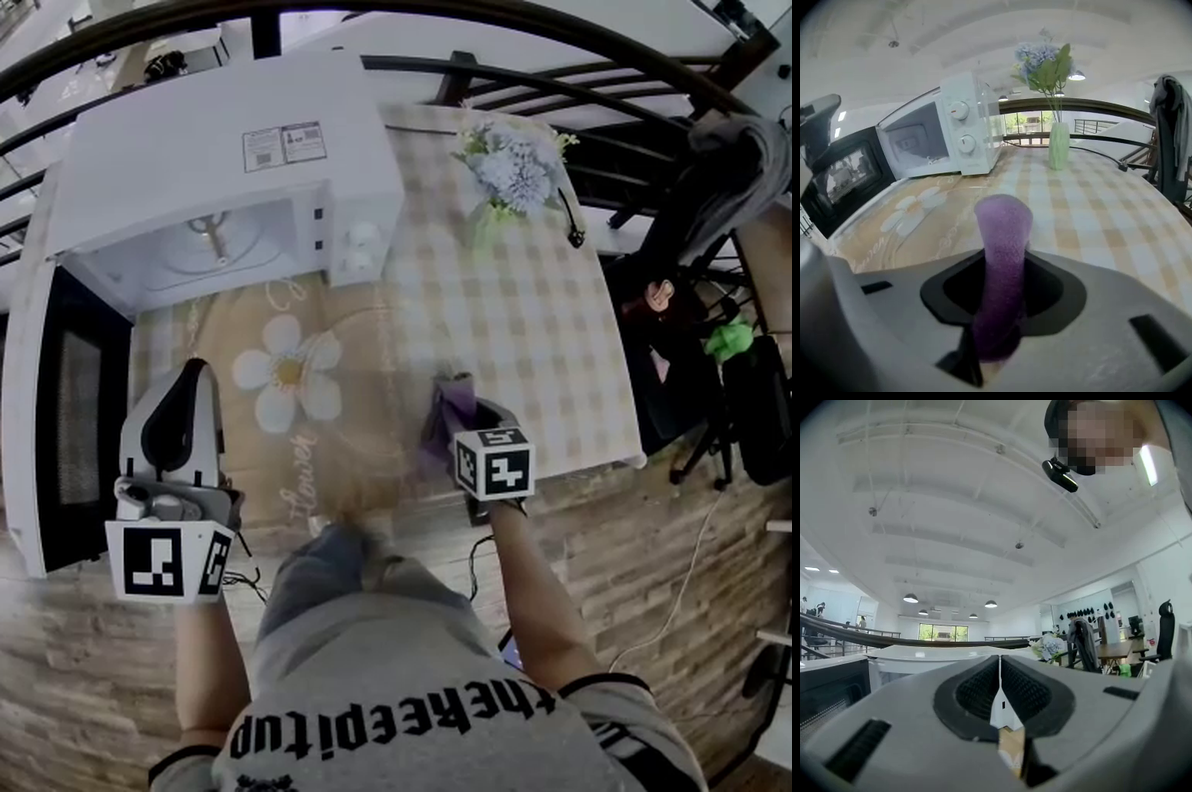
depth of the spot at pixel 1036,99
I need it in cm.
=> approximately 55.6 centimeters
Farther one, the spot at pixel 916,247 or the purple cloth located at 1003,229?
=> the spot at pixel 916,247
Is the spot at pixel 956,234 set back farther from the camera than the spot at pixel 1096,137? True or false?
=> false
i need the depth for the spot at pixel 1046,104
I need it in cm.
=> approximately 54.7 centimeters
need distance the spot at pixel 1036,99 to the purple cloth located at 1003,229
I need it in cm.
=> approximately 80.8 centimeters
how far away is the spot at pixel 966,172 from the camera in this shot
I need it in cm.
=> approximately 30.4 centimeters
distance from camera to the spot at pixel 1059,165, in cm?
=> approximately 28.0 centimeters
